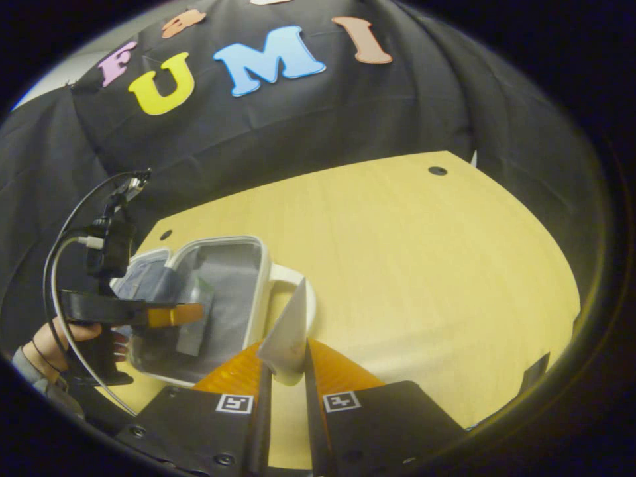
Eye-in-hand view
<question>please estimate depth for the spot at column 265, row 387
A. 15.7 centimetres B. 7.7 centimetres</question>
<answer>B</answer>
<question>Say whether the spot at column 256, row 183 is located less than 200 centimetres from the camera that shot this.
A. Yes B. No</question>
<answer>A</answer>
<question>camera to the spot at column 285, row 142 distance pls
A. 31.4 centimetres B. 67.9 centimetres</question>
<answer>B</answer>
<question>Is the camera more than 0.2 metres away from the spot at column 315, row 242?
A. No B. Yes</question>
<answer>B</answer>
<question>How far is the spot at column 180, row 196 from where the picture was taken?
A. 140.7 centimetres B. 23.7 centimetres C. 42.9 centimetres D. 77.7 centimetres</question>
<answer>D</answer>
